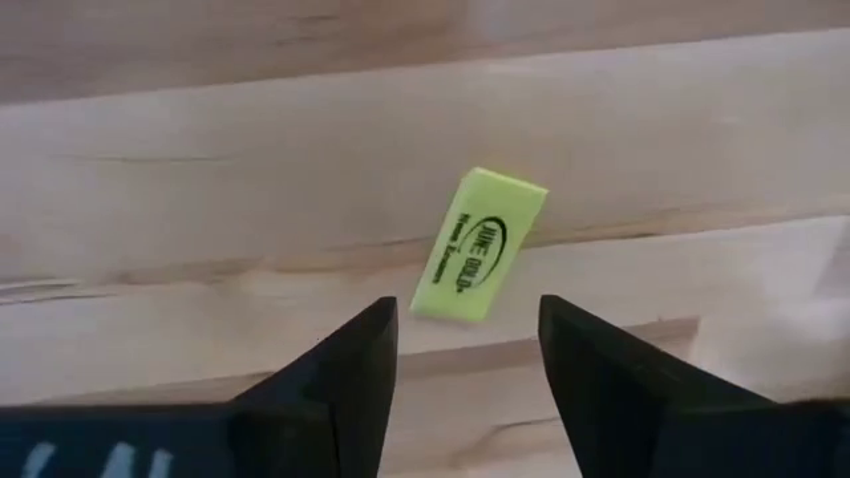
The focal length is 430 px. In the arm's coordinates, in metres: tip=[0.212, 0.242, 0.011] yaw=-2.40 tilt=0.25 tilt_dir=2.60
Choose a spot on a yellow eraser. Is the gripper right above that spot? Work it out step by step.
Yellow eraser: at (497, 203)
Spot straight below the gripper: (466, 269)
Offset right in the image ≈ 0.007 m
Offset up in the image ≈ 0.021 m
Image right, in the arm's axes = (cos(yaw), sin(yaw)) = (cos(-2.40), sin(-2.40)) = (-0.737, -0.675)
Image up, in the arm's axes = (-sin(yaw), cos(yaw)) = (0.675, -0.737)
Move = offset right × image right + offset up × image up = 0.007 × (-0.737, -0.675) + 0.021 × (0.675, -0.737) = (0.009, -0.020) m
New position = tip + move = (0.212, 0.242) + (0.009, -0.020) = (0.221, 0.222) m
Length of the move = √(0.009² + (-0.020)²) = 0.022 m
Lined up (within 0.02 m)? 0.022 ≥ 0.02, so no
